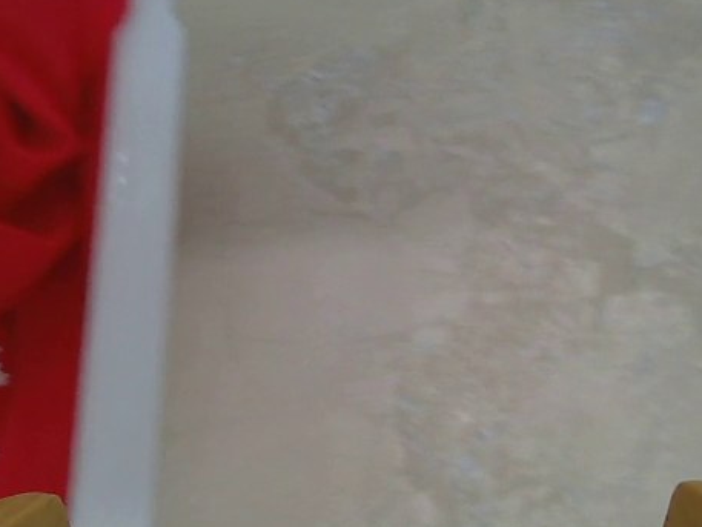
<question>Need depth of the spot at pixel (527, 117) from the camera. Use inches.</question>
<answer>11.0</answer>
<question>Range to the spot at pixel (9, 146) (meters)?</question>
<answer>0.146</answer>
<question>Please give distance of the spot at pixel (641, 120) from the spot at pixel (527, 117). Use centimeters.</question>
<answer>5.6</answer>
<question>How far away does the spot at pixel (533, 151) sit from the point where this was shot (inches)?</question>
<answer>10.8</answer>
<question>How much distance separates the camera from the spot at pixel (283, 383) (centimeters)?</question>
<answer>23.9</answer>
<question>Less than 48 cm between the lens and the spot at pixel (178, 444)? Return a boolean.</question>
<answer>true</answer>
